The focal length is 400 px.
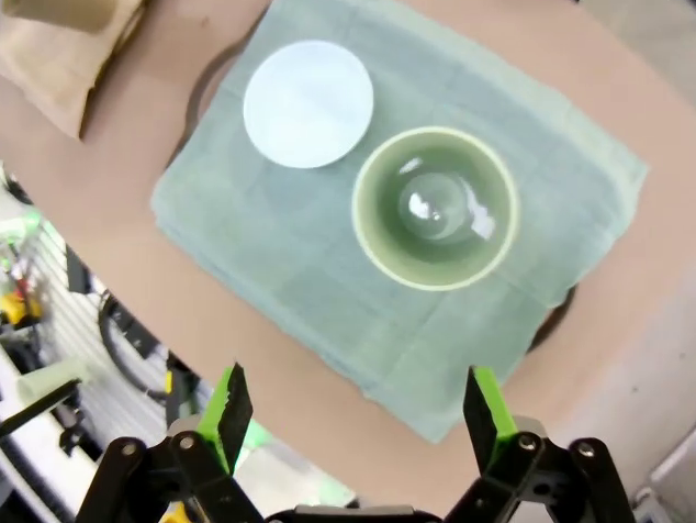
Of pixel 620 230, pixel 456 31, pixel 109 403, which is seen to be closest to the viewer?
pixel 620 230

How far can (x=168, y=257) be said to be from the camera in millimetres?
436

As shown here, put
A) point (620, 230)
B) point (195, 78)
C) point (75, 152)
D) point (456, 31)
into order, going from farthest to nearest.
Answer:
point (75, 152) → point (195, 78) → point (456, 31) → point (620, 230)

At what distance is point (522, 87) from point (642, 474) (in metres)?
1.78

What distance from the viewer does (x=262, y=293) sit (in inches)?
15.37

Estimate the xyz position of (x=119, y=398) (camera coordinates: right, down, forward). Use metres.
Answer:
(-0.469, 0.277, 0.689)

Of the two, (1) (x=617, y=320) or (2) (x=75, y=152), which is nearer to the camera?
(1) (x=617, y=320)

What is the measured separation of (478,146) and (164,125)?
371 mm

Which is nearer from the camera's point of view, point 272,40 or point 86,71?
point 272,40

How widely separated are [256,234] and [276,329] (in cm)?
10.4

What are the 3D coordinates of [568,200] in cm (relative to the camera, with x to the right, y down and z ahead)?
(20.1, -5.7, 32.3)

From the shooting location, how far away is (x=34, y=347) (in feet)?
2.28

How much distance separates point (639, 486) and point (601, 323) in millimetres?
1631

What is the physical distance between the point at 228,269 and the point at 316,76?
208 mm

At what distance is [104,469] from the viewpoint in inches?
3.01

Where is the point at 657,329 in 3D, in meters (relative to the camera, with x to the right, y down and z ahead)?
(1.117, 0.238, 1.119)

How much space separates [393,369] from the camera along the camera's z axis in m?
0.38

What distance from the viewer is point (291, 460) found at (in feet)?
1.95

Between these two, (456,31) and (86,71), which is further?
(86,71)

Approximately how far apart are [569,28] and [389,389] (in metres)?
0.41

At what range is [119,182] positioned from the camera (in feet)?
1.44

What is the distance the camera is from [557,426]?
369 mm

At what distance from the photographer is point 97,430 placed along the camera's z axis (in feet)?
2.38
